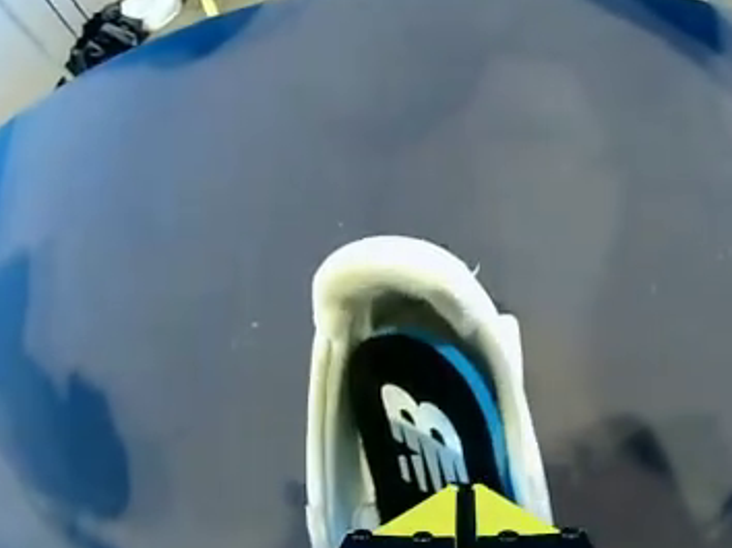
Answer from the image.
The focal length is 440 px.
Prompt: Measure how far the dark insole located at x=422, y=412 and pixel x=586, y=164 are from each other. Tell me briefly.
Response: The dark insole located at x=422, y=412 and pixel x=586, y=164 are 19.1cm apart.

Prompt: Please tell me the depth of the dark insole located at x=422, y=412 as seen from the camera. Tell me briefly.
Response: The distance between the lens and the dark insole located at x=422, y=412 is 13.3cm.

Prompt: Let me know the depth of pixel x=623, y=207. Tell me briefly.
Response: Pixel x=623, y=207 appears at a camera distance of 22.3cm.

Prompt: nearer the camera? pixel x=671, y=38 or pixel x=338, y=466
Tell me briefly.
Response: Of the two, pixel x=671, y=38 and pixel x=338, y=466, the one nearest the camera is pixel x=338, y=466.

Prompt: Determine whether pixel x=162, y=96 or pixel x=697, y=112 is closer to the camera. Tell me briefly.
Response: Between pixel x=697, y=112 and pixel x=162, y=96, the nearer to the camera turns out to be pixel x=697, y=112.

Prompt: What's the depth to pixel x=586, y=164? Tell me briefly.
Response: Seen from the camera, pixel x=586, y=164 lies at a depth of 23.7cm.

Prompt: How far is pixel x=652, y=50 from where the picture was taken? Tell me briefly.
Response: Relative to the camera, pixel x=652, y=50 sits at a depth of 25.8cm.

